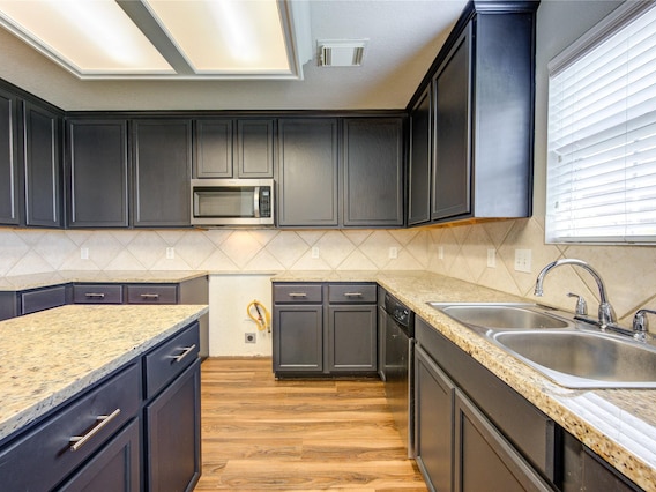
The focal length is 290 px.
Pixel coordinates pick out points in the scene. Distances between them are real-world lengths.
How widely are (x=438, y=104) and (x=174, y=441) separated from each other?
2.24m

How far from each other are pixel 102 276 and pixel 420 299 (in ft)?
8.78

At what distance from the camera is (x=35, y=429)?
22.3 inches

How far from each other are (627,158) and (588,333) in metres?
0.63

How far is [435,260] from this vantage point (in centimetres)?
274

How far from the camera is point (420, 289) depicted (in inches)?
72.9

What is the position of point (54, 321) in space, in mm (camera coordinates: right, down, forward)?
(-1034, 286, 1083)

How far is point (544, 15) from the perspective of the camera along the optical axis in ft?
4.64

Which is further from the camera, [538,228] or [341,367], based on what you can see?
[341,367]

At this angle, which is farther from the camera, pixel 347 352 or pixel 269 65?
pixel 347 352

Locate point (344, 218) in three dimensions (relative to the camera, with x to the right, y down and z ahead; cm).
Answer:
(15, -25, 270)

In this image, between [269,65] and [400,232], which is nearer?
[269,65]

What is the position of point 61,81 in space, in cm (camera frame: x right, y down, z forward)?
(-195, -121, 210)

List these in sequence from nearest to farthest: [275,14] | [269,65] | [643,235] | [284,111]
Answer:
[643,235]
[275,14]
[269,65]
[284,111]

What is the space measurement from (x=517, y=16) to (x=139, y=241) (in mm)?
3395

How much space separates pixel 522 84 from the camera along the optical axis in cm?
148

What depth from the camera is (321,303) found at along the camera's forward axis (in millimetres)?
2446

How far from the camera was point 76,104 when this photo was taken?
2.46m

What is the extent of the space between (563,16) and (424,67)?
0.78m

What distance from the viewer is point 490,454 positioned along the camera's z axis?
2.76 ft

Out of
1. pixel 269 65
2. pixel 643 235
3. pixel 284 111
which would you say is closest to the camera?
pixel 643 235

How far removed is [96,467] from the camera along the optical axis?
2.36 ft

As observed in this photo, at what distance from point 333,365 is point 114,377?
187cm
